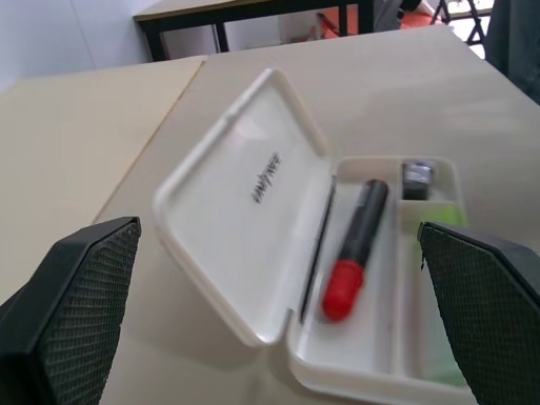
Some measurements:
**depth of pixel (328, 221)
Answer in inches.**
~10.9in

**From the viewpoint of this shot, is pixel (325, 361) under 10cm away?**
No

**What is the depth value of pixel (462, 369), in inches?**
~3.3in

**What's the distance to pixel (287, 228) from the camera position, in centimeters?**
~24.6cm

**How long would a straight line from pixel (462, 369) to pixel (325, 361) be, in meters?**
~0.120m

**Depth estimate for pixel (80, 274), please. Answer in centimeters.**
~6.7cm

